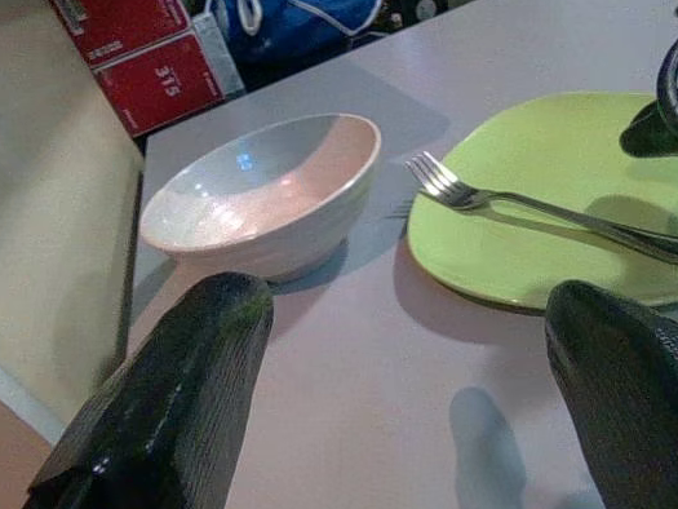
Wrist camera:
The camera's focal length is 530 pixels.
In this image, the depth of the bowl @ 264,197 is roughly 39.0 cm.
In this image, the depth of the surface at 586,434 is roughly 8.3 cm.
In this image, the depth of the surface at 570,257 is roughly 26.7 cm.
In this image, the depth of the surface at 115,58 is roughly 72.4 cm.
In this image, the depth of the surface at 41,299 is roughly 35.0 cm.
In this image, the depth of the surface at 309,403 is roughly 25.5 cm.
